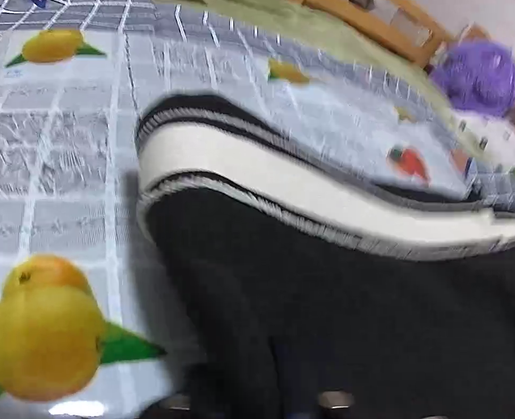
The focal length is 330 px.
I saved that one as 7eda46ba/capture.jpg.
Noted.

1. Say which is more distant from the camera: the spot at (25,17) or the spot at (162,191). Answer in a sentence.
The spot at (25,17) is deeper.
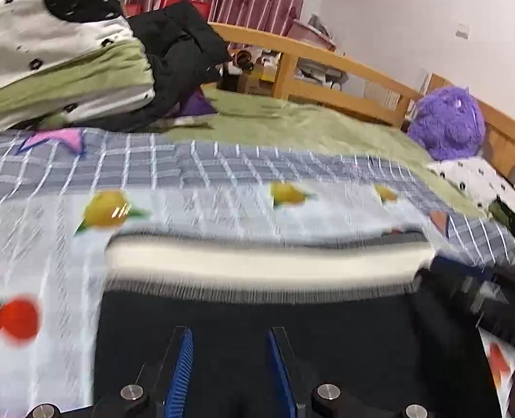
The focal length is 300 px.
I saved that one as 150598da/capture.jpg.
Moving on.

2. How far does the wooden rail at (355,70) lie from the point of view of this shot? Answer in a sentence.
I'd say 1070 millimeters.
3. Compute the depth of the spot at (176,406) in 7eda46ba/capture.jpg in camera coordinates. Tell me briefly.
Estimated at 73 millimeters.
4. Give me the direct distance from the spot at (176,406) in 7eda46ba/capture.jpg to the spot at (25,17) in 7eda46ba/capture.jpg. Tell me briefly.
Approximately 427 millimeters.
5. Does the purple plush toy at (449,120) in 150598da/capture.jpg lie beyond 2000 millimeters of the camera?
No
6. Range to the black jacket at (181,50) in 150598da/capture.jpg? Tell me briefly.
About 589 millimeters from the camera.
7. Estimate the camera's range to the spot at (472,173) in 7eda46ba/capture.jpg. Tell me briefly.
480 millimeters.
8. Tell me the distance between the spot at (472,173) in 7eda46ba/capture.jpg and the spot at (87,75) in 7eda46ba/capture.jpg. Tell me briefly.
Around 569 millimeters, point to point.
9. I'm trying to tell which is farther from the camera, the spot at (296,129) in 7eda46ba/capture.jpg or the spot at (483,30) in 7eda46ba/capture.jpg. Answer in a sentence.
The spot at (483,30) in 7eda46ba/capture.jpg lies farther out.
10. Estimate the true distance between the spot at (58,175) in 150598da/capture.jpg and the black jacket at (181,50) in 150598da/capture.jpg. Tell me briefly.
397 millimeters
